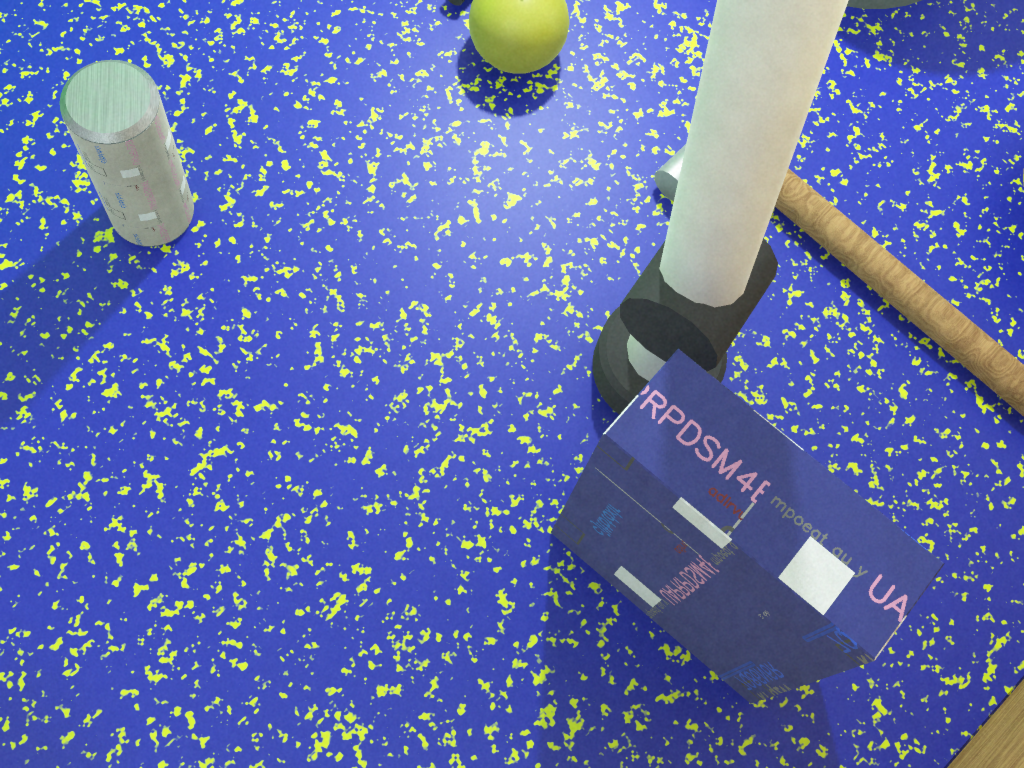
The surface at <929, 348> appears at a camera distance of 813 millimeters.
The photo places the can at <128, 150> at a depth of 676 millimeters.
The camera sees the box at <740, 538> at a depth of 550 millimeters.
